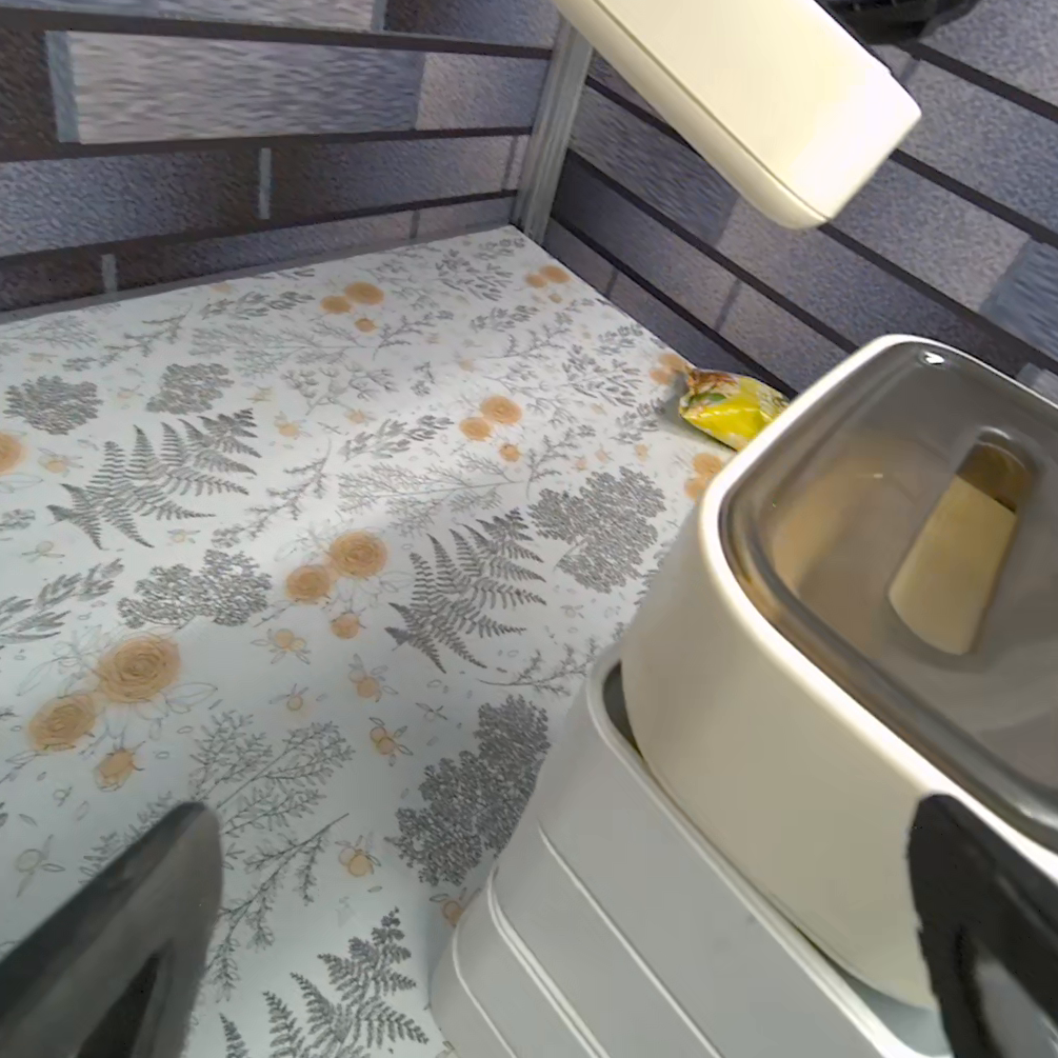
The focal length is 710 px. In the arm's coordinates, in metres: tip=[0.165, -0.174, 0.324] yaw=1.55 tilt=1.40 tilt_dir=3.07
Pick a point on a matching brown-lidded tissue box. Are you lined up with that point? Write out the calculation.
Matching brown-lidded tissue box: at (778, 705)
Going straight down, the gripper lands: below the image
Offset right in the image ≈ 0.052 m
Offset up in the image ≈ 0.039 m
Image right, in the arm's axes = (cos(yaw), sin(yaw)) = (cos(1.55), sin(1.55)) = (0.021, 1.000)
Image up, in the arm's axes = (-sin(yaw), cos(yaw)) = (-1.000, 0.021)
Move = offset right × image right + offset up × image up = 0.052 × (0.021, 1.000) + 0.039 × (-1.000, 0.021) = (-0.038, 0.053) m
Target = tip + move = (0.165, -0.174) + (-0.038, 0.053) = (0.127, -0.121) m
Length of the move = √((-0.038)² + 0.053²) = 0.065 m
Lined up (within 0.02 m)? 0.065 ≥ 0.02, so no
